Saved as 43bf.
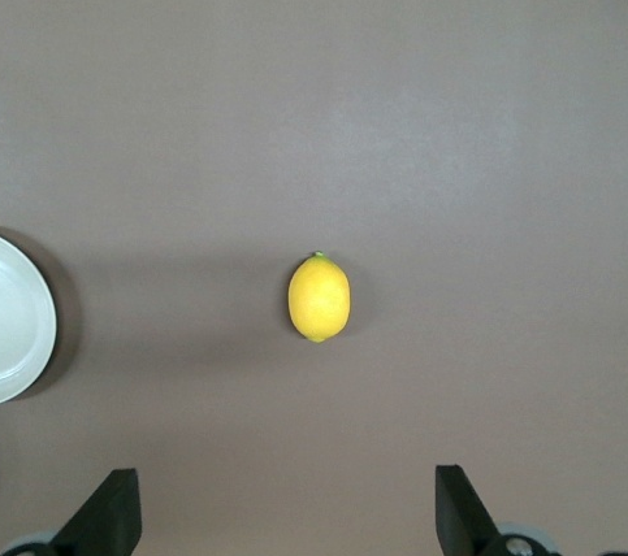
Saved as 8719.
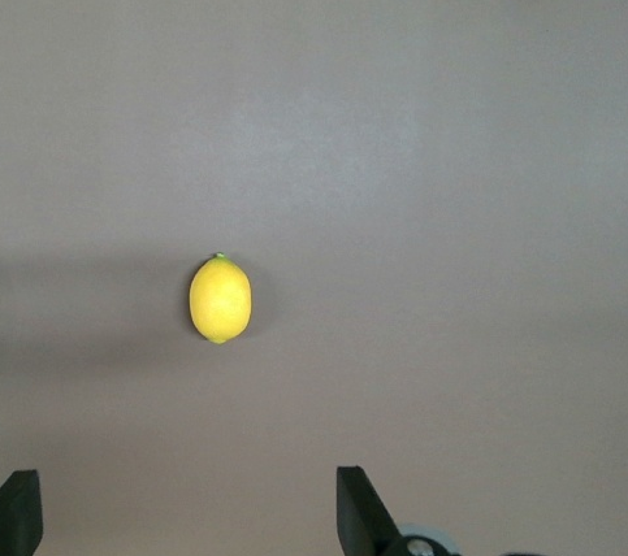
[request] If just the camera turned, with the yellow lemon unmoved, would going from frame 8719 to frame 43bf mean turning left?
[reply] Yes
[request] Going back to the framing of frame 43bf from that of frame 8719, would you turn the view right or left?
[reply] Left
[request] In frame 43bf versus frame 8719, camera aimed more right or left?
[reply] Left
